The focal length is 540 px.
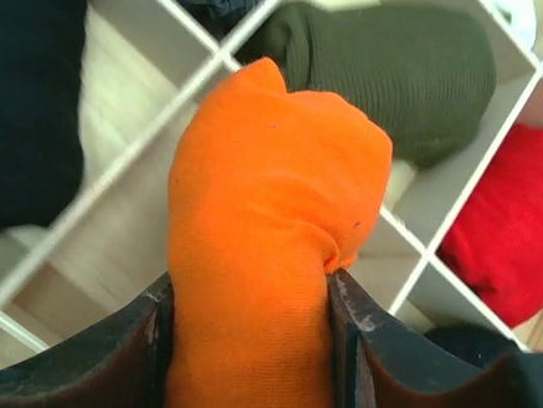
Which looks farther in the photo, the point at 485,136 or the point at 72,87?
the point at 485,136

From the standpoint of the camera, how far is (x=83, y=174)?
19.0 cm

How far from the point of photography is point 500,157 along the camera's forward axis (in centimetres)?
24.7

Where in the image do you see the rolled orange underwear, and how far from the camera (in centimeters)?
[272,223], 11.1 centimeters

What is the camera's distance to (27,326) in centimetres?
17.5

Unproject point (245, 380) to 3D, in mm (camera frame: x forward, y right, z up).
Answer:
(99, -5, -32)

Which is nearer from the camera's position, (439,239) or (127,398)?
(127,398)

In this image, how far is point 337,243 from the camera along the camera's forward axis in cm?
12.2

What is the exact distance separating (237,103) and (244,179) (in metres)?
0.022

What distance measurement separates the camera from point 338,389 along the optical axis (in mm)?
113

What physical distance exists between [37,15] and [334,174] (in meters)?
0.114

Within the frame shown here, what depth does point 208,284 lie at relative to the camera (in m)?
0.108

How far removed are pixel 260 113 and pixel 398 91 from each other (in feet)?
0.303

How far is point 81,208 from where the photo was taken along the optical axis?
0.543 ft

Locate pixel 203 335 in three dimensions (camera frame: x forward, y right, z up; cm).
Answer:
(10.4, -1.3, -2.5)

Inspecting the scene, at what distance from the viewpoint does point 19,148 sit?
15.9 centimetres

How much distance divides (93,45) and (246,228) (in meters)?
0.138

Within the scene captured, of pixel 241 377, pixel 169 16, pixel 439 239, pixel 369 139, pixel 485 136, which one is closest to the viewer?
pixel 241 377
